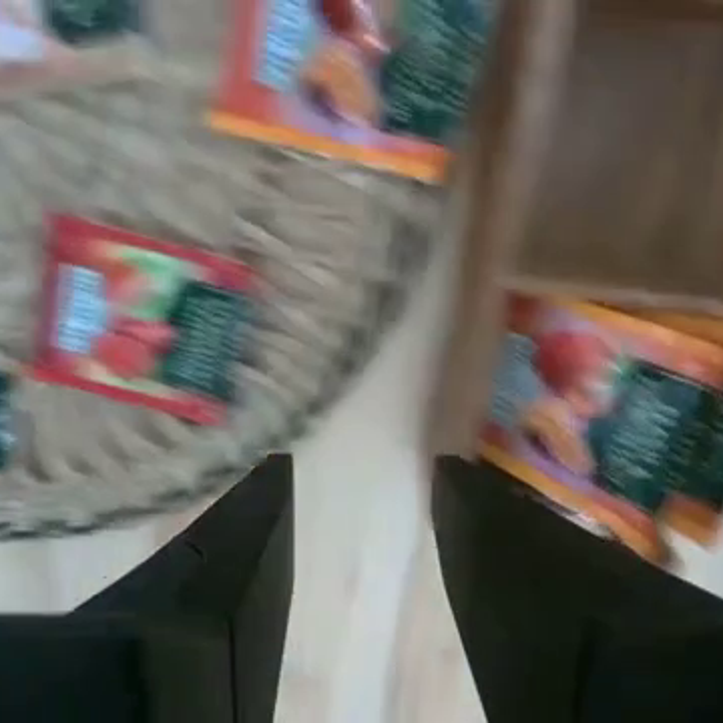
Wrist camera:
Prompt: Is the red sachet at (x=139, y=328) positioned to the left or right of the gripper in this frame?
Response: left

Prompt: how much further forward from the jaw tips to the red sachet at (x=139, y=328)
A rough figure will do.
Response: 0.13 m

